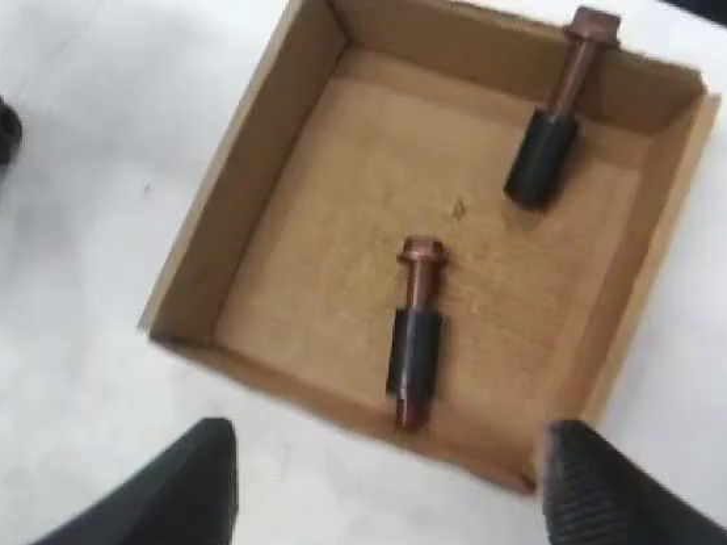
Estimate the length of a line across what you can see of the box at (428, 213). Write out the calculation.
Physical size ≈ 15.7 cm
Endpoints: (226, 135), (644, 297)
Apparent size = √((644 - 226)² + (297 - 135)²) = 448 px
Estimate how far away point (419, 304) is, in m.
0.246
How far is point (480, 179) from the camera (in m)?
0.265
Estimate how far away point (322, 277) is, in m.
0.264
